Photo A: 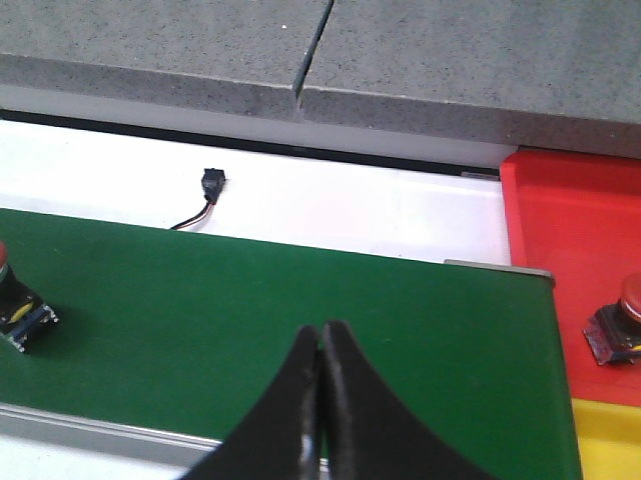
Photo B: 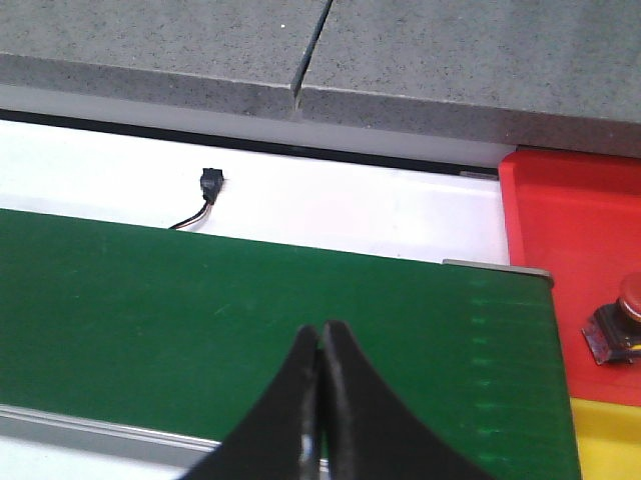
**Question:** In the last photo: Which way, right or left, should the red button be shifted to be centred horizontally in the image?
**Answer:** left

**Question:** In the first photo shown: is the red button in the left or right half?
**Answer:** right

